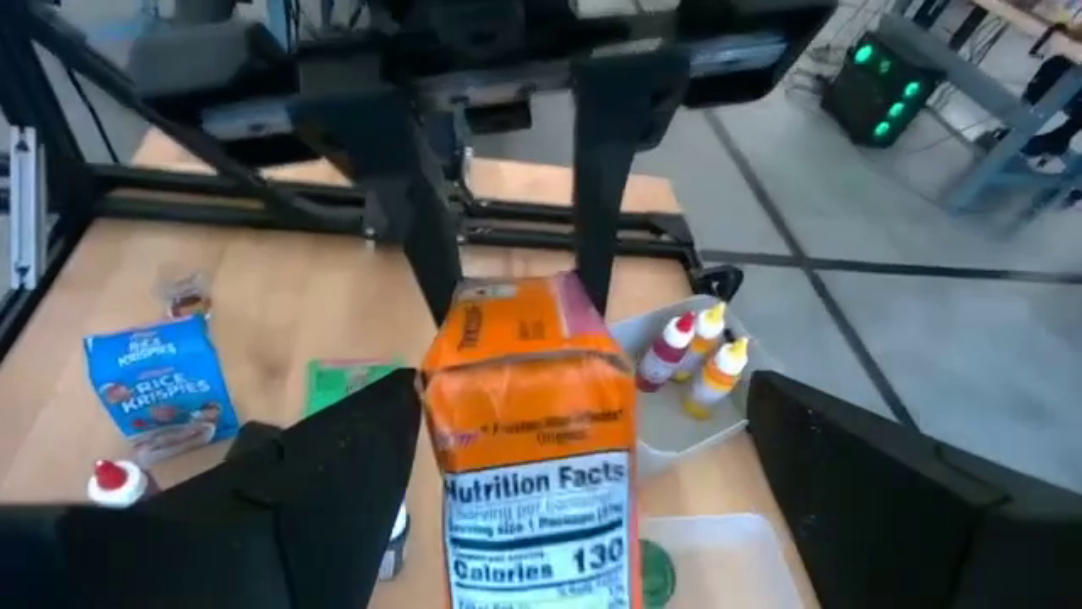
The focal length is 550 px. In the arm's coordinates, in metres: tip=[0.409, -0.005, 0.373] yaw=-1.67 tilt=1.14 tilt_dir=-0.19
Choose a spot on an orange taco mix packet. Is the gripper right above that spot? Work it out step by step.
Orange taco mix packet: at (528, 366)
Going straight down, the gripper lands at: (591, 393)
Gap right in the picture ≈ -0.014 m
Gap up in the picture ≈ -0.001 m
Picture right, in the arm's axes = (cos(yaw), sin(yaw)) = (cos(-1.67), sin(-1.67)) = (-0.099, -0.995)
Picture up, in the arm's axes = (-sin(yaw), cos(yaw)) = (0.995, -0.099)
Move = gap right × picture right + gap up × picture up = -0.014 × (-0.099, -0.995) + (-0.001) × (0.995, -0.099) = (0.000, 0.014) m
Target = tip + move = (0.409, -0.005) + (0.000, 0.014) = (0.409, 0.009) m
Length of the move = √(0.000² + 0.014²) = 0.014 m
Lined up (within 0.02 m)? 0.014 < 0.02, so yes
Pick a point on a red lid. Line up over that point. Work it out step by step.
Red lid: at (110, 474)
Going straight down, the gripper lands at: (591, 393)
Gap right in the picture ≈ -0.228 m
Gap up in the picture ≈ 0.094 m (as if seen from straight overhead; perspective puts the point's pixel below the landing spot)
Picture right, in the arm's axes = (cos(yaw), sin(yaw)) = (cos(-1.67), sin(-1.67)) = (-0.099, -0.995)
Picture up, in the arm's axes = (-sin(yaw), cos(yaw)) = (0.995, -0.099)
Move = gap right × picture right + gap up × picture up = -0.228 × (-0.099, -0.995) + 0.094 × (0.995, -0.099) = (0.116, 0.218) m
Target = tip + move = (0.409, -0.005) + (0.116, 0.218) = (0.525, 0.213) m
Length of the move = √(0.116² + 0.218²) = 0.247 m
Lined up to begin with (within 0.02 m)? 0.247 ≥ 0.02, so no
